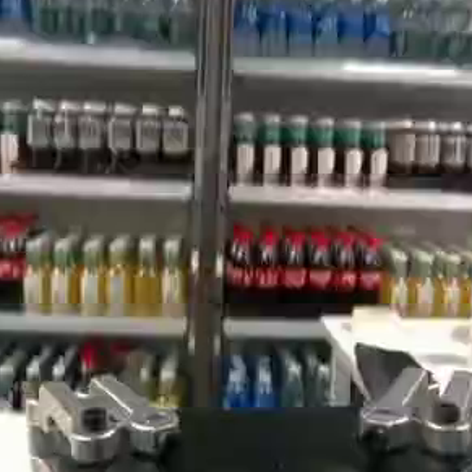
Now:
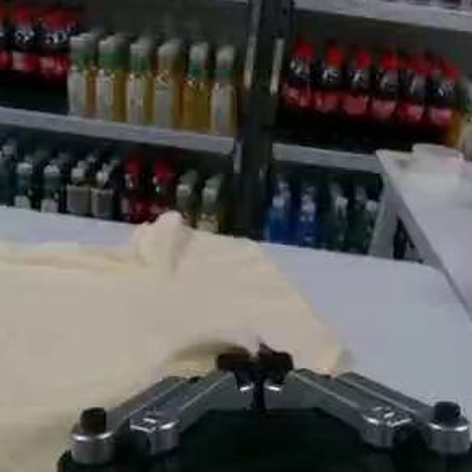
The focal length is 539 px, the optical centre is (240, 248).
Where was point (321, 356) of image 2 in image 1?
out of view
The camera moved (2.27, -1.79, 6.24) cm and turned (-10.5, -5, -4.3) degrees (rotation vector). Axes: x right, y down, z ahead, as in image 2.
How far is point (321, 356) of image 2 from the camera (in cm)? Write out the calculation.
In image 1: out of view, so can't triangulate
Depth by eye ≈ 45.6 cm
